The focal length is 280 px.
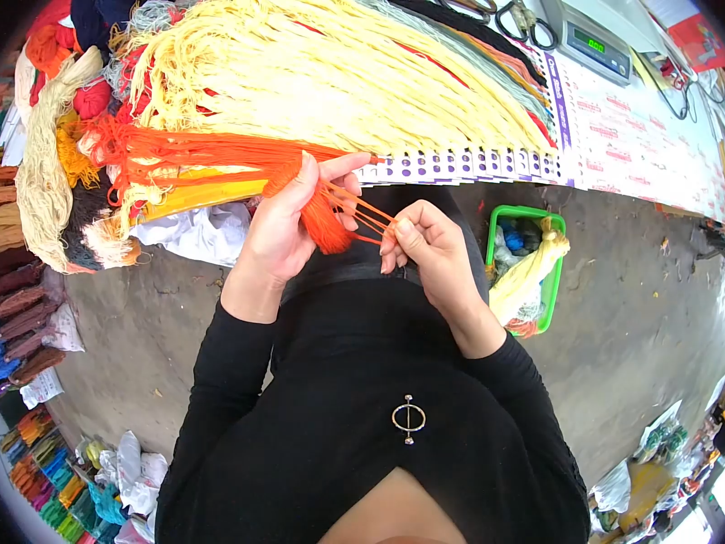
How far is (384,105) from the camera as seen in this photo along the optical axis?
285 millimetres

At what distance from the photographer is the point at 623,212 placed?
2.994 feet

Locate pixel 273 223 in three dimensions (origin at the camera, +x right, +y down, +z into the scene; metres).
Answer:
(-0.072, -0.040, 0.215)

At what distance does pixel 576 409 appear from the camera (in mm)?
1197

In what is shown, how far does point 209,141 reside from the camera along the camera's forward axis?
0.324 m

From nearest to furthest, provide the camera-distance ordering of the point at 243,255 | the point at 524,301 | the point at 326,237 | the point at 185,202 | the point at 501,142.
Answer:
the point at 243,255
the point at 326,237
the point at 501,142
the point at 185,202
the point at 524,301

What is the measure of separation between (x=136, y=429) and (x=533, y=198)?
3.116 meters

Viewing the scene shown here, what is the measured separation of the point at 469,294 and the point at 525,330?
2.796ft

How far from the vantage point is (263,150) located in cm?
32.7

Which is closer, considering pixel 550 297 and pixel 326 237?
pixel 326 237

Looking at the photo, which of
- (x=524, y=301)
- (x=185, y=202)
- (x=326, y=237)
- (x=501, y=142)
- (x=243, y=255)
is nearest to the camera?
(x=243, y=255)

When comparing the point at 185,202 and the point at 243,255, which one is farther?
the point at 185,202

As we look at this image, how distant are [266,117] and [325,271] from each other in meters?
0.251

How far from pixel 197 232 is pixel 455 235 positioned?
2.858ft

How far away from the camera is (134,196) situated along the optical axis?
1.154 ft

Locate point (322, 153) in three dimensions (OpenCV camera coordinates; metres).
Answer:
(-0.049, -0.145, 0.316)

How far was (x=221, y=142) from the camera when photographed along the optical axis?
0.325 metres

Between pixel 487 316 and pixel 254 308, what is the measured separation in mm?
237

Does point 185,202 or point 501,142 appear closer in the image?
point 501,142

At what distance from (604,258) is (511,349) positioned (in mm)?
1207

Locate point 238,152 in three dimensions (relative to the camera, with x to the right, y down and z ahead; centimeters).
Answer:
(-17.2, -16.7, 33.2)

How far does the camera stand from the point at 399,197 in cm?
57.2

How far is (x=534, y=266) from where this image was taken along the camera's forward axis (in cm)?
79.4
